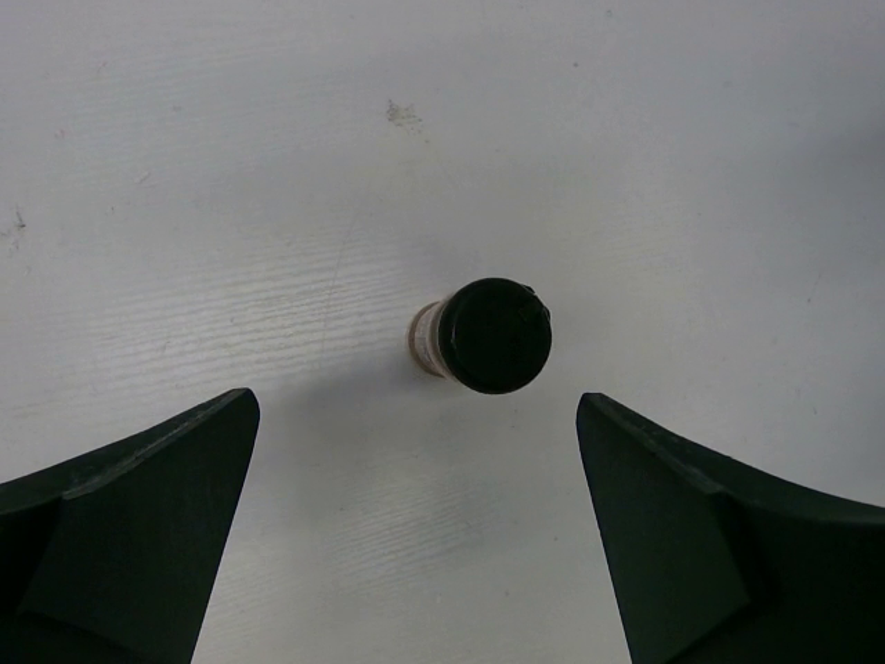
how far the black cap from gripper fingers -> about 46 millimeters
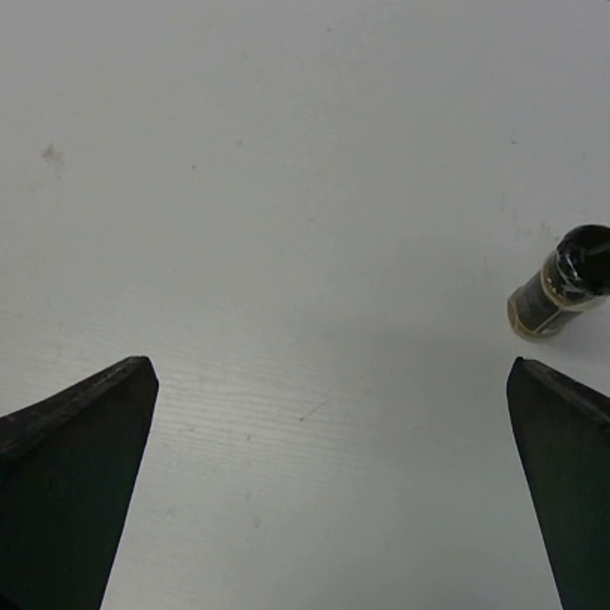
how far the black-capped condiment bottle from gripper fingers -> about 212 millimeters
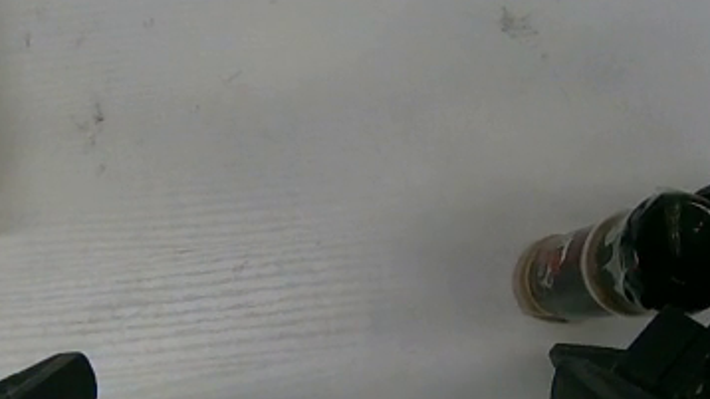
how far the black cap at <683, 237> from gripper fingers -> about 150 millimeters
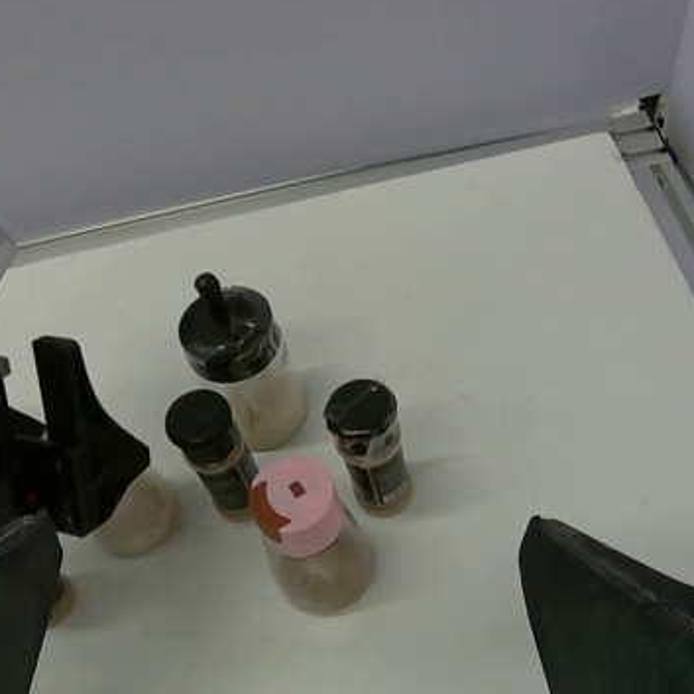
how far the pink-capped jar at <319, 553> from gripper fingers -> about 280 millimeters
